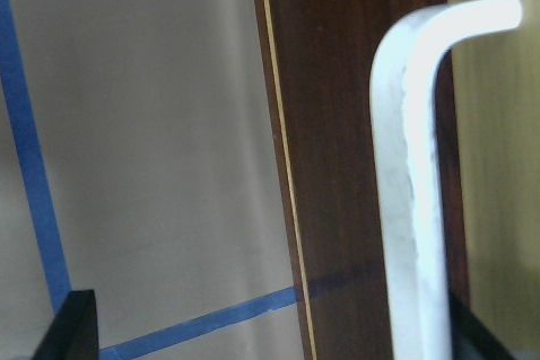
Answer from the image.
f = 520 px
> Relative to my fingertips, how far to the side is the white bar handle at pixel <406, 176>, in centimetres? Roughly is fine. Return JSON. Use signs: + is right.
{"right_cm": 3}
